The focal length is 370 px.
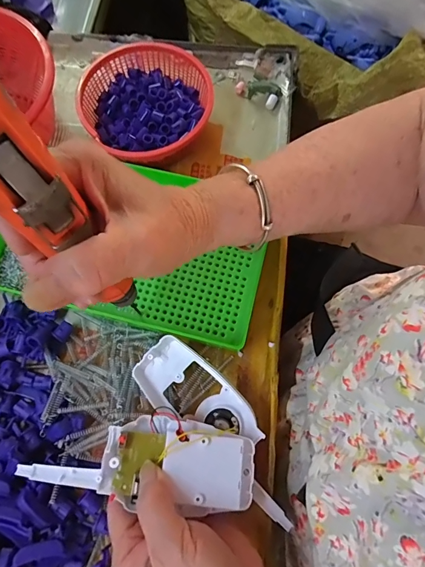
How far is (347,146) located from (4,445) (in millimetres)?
339

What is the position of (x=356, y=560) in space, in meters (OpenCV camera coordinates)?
(0.085, 0.164, 0.216)

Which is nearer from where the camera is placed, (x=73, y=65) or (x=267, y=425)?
(x=267, y=425)

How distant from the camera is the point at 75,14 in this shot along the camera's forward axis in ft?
1.69

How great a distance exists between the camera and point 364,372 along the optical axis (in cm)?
22.0

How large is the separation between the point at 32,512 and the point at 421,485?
258 millimetres

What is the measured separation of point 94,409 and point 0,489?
3.27 inches

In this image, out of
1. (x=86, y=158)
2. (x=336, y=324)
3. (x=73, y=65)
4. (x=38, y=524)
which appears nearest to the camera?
(x=86, y=158)

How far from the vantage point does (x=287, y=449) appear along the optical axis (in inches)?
12.64

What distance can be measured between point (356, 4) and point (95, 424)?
56.6cm

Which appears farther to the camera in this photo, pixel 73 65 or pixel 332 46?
pixel 332 46

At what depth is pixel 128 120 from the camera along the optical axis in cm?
37.9

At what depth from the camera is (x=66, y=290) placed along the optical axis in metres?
0.16

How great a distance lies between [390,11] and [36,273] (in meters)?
0.55

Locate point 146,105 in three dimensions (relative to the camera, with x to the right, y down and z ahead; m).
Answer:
(-0.068, -0.183, 0.376)

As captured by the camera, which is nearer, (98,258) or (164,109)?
(98,258)

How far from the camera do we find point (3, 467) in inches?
11.00

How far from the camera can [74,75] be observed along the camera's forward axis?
43.0 centimetres

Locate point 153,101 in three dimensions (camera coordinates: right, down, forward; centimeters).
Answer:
(-6.1, -18.7, 37.6)

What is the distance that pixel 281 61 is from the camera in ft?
1.41

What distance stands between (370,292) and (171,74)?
1.056 ft

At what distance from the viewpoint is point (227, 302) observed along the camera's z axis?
0.34 metres

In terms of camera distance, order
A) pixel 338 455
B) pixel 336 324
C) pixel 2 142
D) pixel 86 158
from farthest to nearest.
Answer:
1. pixel 336 324
2. pixel 338 455
3. pixel 86 158
4. pixel 2 142
